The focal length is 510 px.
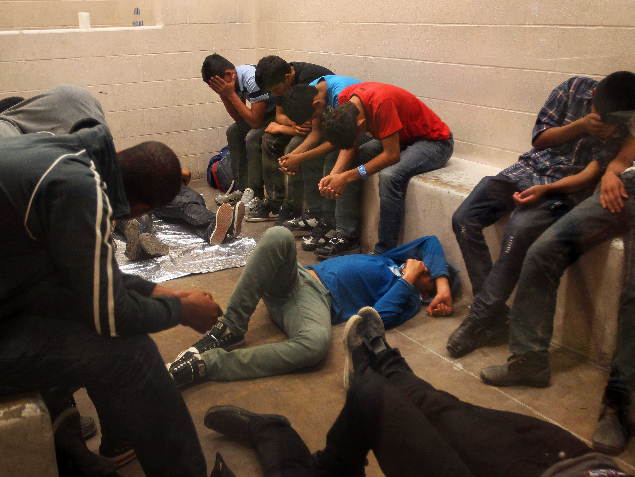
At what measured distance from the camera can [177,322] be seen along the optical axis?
981 mm

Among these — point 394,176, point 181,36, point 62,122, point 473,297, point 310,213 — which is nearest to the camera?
point 62,122

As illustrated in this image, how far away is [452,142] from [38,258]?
197 centimetres

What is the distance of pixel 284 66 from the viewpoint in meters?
2.72

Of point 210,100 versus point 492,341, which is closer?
point 492,341

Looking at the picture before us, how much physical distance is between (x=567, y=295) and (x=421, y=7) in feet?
5.28

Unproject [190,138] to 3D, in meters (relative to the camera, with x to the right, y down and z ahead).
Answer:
(-0.74, -0.58, 2.99)

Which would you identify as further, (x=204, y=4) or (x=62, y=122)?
(x=204, y=4)

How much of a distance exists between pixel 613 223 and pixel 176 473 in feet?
4.17

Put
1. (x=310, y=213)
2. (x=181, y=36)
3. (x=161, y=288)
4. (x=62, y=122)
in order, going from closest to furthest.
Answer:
1. (x=161, y=288)
2. (x=62, y=122)
3. (x=310, y=213)
4. (x=181, y=36)

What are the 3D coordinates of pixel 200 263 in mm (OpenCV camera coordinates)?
(-540, 116, 2360)

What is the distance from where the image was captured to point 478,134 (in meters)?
2.37

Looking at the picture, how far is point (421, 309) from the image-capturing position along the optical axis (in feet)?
6.12

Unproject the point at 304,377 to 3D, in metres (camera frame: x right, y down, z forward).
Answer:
(-0.03, 0.38, 1.41)

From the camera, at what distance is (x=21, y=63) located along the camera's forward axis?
286 cm

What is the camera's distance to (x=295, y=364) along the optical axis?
4.80ft

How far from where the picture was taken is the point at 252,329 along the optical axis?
1.71 meters

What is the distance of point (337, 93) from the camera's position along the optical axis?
8.35ft

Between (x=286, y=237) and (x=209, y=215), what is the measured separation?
117 centimetres

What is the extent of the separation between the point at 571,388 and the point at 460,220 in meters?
0.72

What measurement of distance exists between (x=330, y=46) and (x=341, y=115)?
1.12 m

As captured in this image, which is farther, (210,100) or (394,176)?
(210,100)

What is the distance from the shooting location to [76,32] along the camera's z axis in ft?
9.67
